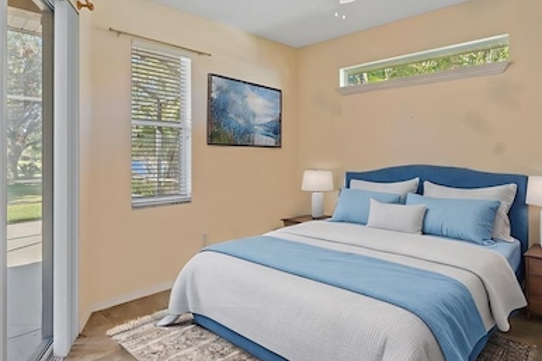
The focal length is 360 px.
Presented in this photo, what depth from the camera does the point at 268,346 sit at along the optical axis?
2117 mm

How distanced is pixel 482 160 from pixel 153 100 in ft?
10.2

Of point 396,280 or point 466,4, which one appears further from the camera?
point 466,4

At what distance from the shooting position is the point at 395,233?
9.84 ft

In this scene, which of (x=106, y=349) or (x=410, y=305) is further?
(x=106, y=349)

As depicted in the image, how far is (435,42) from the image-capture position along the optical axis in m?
3.47

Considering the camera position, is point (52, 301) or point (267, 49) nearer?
point (52, 301)

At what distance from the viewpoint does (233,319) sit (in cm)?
235

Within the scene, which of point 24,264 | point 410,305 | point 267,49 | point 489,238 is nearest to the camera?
point 410,305

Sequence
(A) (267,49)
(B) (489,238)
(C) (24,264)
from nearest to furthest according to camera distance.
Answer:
(C) (24,264) < (B) (489,238) < (A) (267,49)

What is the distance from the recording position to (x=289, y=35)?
426 centimetres

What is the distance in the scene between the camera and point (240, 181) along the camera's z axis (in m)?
4.21

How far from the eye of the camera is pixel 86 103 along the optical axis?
2.79 m

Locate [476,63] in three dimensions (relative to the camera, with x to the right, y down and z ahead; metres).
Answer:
(1.93, -1.10, 3.29)

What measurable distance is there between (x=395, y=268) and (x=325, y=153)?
251cm

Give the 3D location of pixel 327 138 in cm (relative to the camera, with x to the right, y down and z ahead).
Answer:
(72, -54, 449)

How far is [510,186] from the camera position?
9.89ft

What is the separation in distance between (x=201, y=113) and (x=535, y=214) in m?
3.22

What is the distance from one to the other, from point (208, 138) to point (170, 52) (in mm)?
937

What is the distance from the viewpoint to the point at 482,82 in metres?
3.23

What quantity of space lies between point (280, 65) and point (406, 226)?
263 cm

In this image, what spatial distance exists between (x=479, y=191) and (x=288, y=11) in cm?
245

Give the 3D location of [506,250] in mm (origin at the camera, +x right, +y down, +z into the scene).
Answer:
(1714, 501, 2651)
